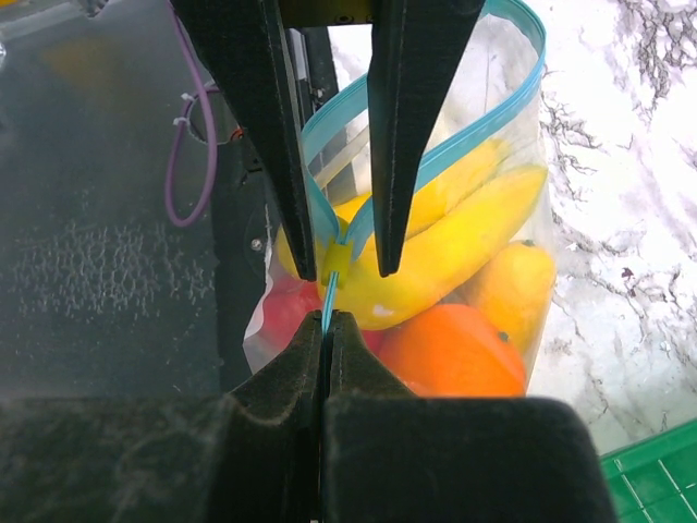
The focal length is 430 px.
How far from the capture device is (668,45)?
40.4cm

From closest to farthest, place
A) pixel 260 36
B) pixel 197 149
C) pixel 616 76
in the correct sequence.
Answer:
pixel 260 36
pixel 616 76
pixel 197 149

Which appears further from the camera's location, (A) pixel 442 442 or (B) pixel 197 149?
(B) pixel 197 149

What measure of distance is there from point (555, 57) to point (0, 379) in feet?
2.194

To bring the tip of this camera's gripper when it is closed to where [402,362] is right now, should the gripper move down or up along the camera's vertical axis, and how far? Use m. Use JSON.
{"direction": "down", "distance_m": 0.024}

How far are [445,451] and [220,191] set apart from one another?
46.8 centimetres

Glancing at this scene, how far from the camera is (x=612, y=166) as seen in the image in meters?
0.378

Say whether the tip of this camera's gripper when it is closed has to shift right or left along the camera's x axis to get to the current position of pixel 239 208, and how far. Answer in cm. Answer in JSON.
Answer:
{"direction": "left", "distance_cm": 11.3}

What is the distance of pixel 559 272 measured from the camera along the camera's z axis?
0.359m

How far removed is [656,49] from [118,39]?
653mm

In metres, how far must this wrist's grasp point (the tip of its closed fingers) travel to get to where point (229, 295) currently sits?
0.295

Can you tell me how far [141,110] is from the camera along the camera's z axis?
0.531 meters

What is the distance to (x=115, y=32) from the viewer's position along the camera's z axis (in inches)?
23.41

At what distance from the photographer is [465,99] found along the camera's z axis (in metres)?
0.435

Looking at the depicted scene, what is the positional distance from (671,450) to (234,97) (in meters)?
0.307

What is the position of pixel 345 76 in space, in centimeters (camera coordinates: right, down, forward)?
(-0.7, -21.2, 48.0)

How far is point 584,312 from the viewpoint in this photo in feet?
1.131

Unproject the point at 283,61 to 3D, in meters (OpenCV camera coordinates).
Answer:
(-0.014, -0.041, 0.086)

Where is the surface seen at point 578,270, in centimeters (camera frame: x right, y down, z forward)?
(19.1, 0.5, 35.6)

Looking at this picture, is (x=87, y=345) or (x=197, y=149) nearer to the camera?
(x=87, y=345)

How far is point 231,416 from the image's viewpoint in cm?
3.7

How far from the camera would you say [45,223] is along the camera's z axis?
1.666ft

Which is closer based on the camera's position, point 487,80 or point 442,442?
point 442,442

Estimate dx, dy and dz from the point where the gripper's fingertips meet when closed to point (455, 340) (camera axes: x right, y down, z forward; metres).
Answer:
(0.055, 0.017, 0.054)

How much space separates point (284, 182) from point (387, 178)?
0.026 meters

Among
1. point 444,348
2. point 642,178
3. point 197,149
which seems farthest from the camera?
point 197,149

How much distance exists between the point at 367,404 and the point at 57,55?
30.77 inches
